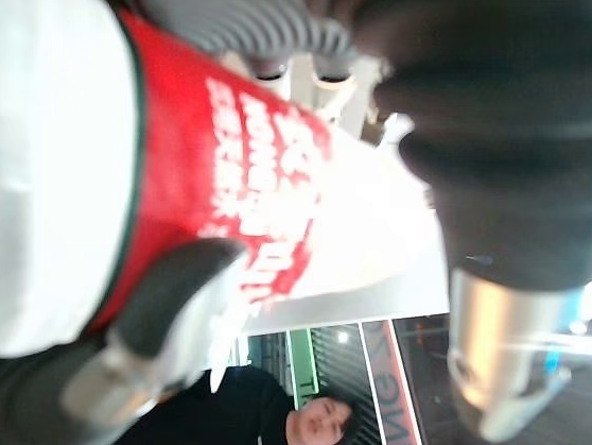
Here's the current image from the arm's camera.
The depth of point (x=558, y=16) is 1.8 inches.
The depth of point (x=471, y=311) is 3.1 inches.
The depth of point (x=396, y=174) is 4.5 inches.
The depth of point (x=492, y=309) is 2.9 inches.
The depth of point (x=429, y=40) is 2.2 inches.
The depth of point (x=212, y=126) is 2.8 inches.
